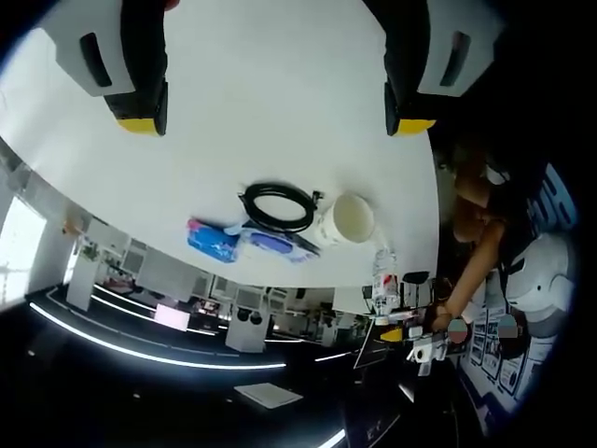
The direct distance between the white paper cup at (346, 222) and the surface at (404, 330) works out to 0.295 m.
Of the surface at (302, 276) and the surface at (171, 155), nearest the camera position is the surface at (171, 155).
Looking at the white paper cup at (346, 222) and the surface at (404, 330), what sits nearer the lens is the white paper cup at (346, 222).
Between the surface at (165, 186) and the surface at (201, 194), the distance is 0.090 m.
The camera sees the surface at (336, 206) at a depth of 0.267 m.
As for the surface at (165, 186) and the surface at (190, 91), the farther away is the surface at (165, 186).
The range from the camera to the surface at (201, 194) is 0.351 m.
